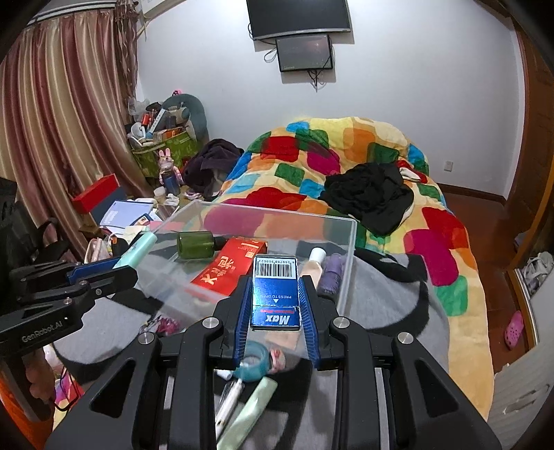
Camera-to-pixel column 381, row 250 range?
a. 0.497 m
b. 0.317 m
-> a
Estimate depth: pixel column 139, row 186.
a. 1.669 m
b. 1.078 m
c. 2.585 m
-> a
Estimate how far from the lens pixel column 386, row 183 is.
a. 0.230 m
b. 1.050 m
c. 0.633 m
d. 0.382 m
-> c
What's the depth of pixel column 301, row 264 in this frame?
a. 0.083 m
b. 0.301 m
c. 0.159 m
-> b
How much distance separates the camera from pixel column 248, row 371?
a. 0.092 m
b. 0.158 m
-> b
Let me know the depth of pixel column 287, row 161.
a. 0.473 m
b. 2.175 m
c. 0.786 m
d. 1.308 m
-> c
